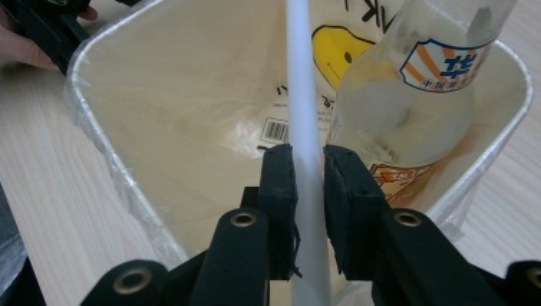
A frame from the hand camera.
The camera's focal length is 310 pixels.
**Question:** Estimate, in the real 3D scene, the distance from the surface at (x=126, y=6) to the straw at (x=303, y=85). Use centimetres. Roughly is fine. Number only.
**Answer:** 33

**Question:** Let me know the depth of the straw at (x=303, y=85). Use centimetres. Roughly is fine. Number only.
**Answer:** 13

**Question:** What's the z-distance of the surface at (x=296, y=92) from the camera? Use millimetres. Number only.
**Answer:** 130

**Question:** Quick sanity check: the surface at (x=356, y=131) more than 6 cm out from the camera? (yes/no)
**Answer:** Yes.

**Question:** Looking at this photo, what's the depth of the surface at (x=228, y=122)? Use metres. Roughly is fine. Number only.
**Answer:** 0.26

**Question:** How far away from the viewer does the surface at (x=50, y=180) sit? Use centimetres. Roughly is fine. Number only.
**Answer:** 28

